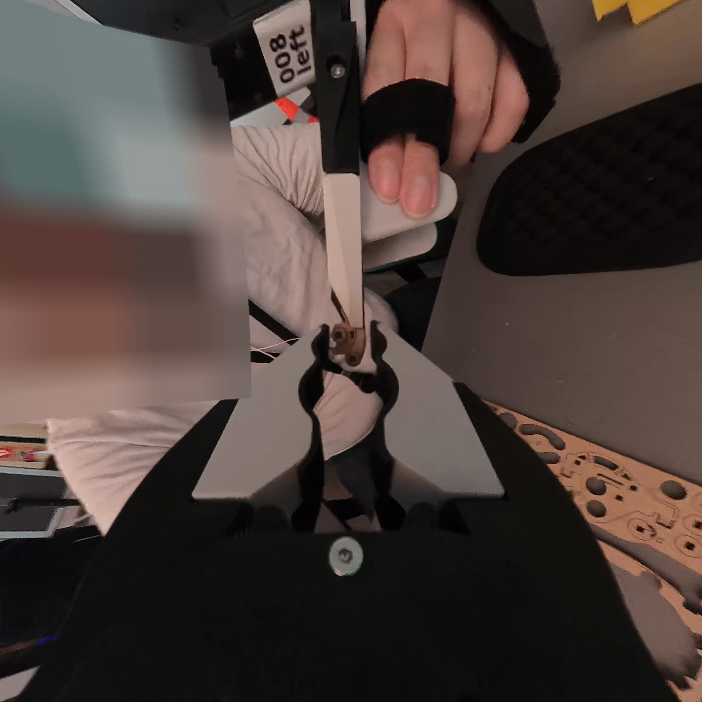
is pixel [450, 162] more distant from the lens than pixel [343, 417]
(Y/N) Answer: N
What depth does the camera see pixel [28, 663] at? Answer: 40.3 centimeters
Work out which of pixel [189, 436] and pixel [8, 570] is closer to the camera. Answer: pixel [189, 436]
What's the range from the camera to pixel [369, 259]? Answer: 16.8 centimeters
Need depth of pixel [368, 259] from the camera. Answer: 16.8 centimeters
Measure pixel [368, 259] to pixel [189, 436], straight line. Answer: 12.9 centimeters
